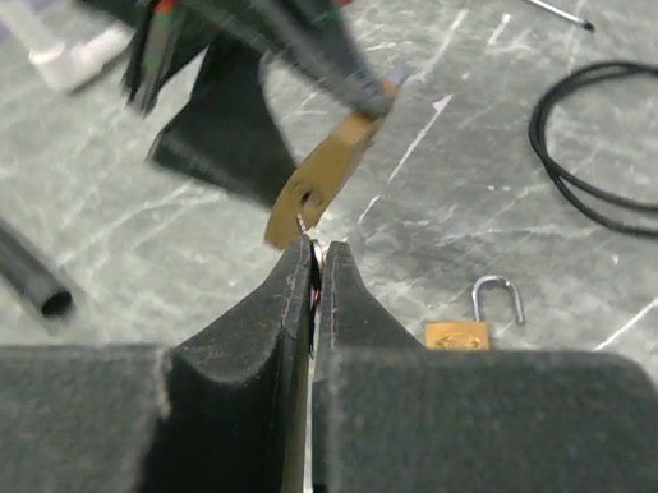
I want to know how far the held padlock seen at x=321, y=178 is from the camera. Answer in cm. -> 20 cm
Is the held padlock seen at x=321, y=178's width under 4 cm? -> Yep
